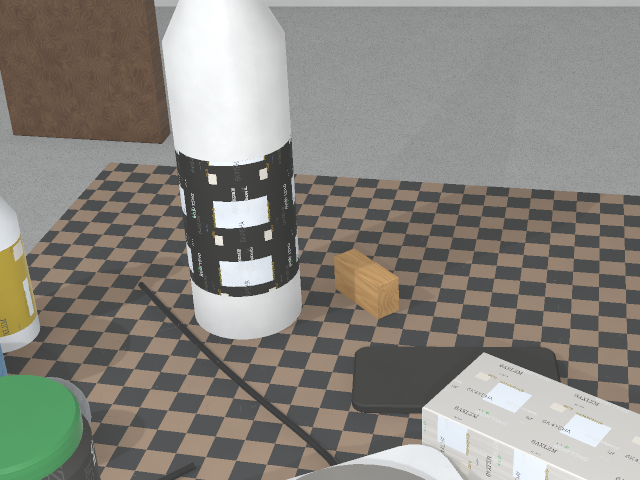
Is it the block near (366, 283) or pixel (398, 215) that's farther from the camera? pixel (398, 215)
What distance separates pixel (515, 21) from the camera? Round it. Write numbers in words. three hundred eighty-nine centimetres
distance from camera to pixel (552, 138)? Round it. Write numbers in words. three hundred two centimetres
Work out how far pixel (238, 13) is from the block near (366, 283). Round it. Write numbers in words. twenty-five centimetres
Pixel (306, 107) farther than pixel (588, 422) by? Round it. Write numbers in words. two hundred sixty-six centimetres
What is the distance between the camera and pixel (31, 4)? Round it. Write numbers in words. two hundred ninety-seven centimetres
